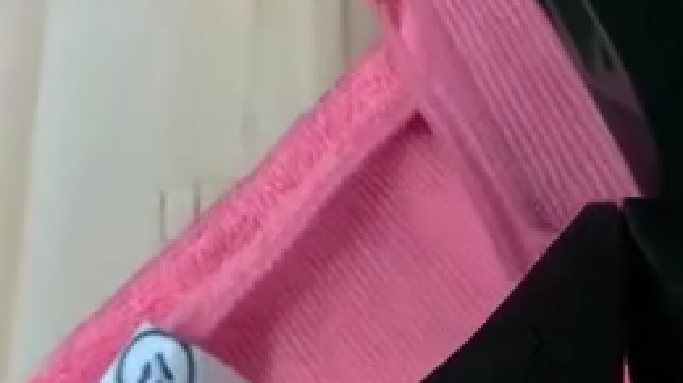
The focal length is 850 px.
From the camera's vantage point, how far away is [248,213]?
186mm

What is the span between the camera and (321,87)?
0.715ft

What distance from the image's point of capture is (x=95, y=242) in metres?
0.24

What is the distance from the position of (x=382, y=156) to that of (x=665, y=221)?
3.45 inches

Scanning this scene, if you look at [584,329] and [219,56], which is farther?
[219,56]

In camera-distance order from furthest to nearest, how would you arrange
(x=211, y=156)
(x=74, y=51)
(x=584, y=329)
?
(x=74, y=51), (x=211, y=156), (x=584, y=329)

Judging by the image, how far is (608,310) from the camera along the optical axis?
0.07m

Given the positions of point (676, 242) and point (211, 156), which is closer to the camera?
point (676, 242)

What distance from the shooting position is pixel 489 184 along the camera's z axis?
154 millimetres

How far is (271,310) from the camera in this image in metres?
0.18

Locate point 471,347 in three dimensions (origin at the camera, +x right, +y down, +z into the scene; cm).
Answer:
(1.0, 1.2, 6.9)

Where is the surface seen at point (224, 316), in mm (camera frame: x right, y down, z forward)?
(-21, 24, 179)

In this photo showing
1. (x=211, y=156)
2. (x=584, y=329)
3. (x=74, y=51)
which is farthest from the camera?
(x=74, y=51)

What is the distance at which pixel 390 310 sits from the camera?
172 millimetres

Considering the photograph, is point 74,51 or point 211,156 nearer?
point 211,156

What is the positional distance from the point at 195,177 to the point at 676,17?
0.17m

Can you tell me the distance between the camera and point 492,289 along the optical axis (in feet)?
0.53

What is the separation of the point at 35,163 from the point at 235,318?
10.6 cm

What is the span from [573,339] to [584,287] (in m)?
0.01

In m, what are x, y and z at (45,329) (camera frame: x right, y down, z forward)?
(-0.072, 0.033, 0.240)

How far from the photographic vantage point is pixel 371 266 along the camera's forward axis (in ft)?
0.57
